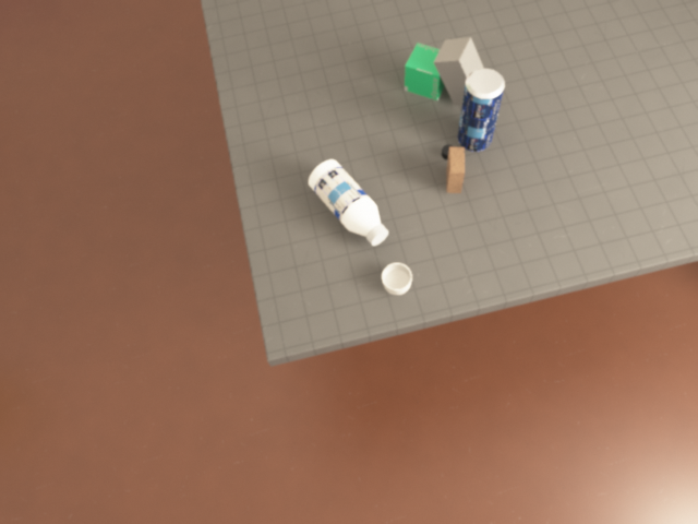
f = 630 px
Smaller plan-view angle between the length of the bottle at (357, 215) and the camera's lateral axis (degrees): 53
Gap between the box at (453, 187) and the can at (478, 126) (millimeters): 33
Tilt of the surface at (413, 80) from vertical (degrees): 0
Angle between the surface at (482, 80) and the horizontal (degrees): 0
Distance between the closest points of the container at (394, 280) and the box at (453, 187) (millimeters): 145
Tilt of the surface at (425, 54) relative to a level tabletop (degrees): 0
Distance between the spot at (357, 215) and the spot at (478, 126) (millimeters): 223
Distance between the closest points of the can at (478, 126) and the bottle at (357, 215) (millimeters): 177
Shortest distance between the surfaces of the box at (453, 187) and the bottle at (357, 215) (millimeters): 112
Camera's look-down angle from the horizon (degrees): 65
